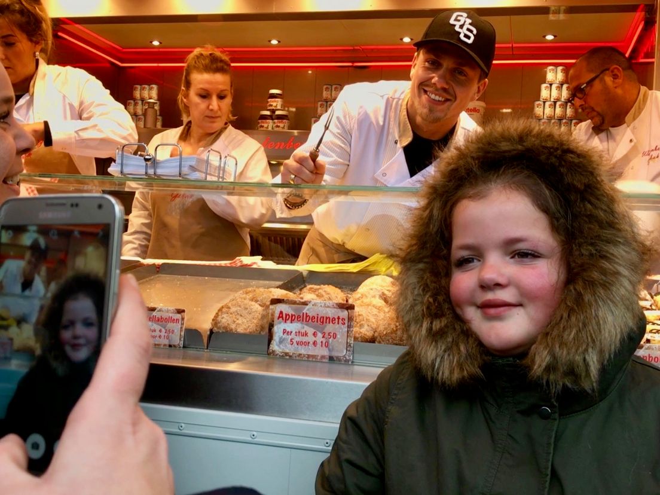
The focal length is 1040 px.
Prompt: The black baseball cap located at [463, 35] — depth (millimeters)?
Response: About 2869 mm

